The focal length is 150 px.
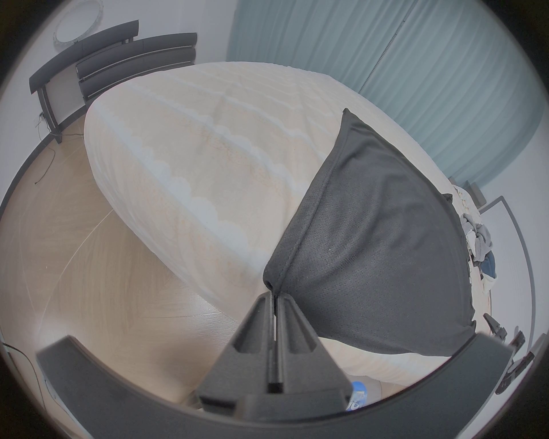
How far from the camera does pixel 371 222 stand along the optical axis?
0.449ft

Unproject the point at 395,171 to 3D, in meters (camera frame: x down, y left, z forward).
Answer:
(-0.083, -0.208, 0.203)

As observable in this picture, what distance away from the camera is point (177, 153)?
0.114 m

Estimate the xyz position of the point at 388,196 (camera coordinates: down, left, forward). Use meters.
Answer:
(-0.031, -0.153, 0.167)

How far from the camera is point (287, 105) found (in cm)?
22.1

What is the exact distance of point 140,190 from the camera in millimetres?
102

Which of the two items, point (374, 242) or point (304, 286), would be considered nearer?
point (304, 286)

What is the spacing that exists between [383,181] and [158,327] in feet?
2.158

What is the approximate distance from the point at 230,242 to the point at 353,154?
19.4 centimetres

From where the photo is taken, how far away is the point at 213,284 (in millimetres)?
107

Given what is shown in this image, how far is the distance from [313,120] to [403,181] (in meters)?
0.187

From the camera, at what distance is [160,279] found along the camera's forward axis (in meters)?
0.389

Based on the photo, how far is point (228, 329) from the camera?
0.390m

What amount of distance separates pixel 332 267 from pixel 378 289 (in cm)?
5.8

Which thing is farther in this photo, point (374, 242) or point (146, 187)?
point (374, 242)

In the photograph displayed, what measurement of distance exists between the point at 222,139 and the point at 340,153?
14.5 centimetres

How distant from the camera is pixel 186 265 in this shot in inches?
4.36

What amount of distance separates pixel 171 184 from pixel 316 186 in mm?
130

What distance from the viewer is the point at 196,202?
0.104 meters

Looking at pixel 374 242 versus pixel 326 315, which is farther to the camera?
pixel 374 242

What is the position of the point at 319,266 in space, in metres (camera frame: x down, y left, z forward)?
(0.035, -0.034, 0.106)
